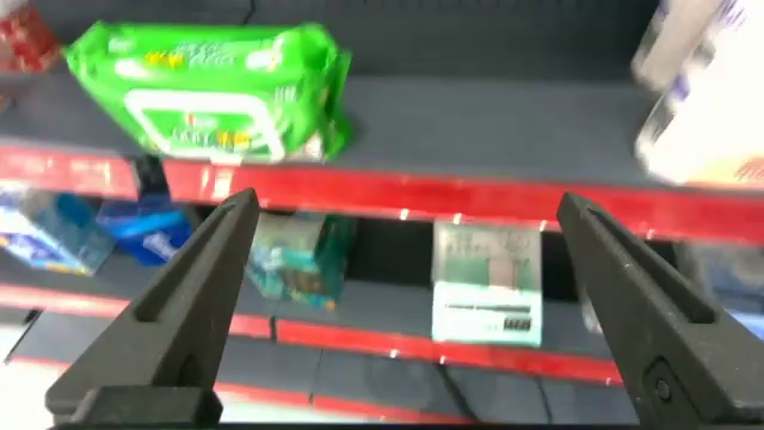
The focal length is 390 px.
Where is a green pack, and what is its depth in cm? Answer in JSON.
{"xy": [209, 90], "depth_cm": 28.6}
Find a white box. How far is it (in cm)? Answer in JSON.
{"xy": [484, 281], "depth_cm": 63.0}
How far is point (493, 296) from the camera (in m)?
0.62
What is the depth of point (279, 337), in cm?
70.5
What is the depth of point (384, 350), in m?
0.67
